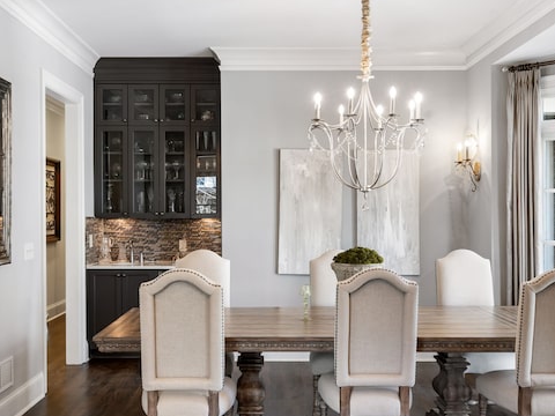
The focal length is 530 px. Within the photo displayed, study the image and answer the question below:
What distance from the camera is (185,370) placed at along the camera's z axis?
262 centimetres

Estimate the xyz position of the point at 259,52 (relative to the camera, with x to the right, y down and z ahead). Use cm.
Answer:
(-17, -146, 504)

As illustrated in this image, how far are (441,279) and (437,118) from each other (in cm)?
199

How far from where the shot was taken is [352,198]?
5.13m

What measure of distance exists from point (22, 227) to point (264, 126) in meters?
2.36

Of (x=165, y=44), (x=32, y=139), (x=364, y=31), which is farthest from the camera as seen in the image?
(x=165, y=44)

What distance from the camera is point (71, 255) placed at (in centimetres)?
500

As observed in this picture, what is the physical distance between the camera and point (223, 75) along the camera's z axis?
516cm

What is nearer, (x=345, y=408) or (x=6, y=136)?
(x=345, y=408)

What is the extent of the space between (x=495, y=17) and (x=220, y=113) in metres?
2.63

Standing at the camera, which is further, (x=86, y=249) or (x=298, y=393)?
(x=86, y=249)

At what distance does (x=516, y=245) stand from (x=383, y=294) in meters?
2.38

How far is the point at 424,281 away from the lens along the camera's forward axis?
5.13 m

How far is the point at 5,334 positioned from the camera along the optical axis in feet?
11.5

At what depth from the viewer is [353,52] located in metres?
5.06

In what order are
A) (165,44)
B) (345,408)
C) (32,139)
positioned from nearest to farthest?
(345,408) < (32,139) < (165,44)

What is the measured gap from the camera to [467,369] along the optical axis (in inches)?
138

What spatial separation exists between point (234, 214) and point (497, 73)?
2678 mm

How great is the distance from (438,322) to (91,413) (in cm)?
244

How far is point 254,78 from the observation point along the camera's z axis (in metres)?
5.15

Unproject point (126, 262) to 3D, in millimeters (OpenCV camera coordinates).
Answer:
(-1576, 574, 5557)

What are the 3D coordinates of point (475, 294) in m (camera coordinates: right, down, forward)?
(1.41, 0.61, 3.80)

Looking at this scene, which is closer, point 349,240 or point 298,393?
point 298,393
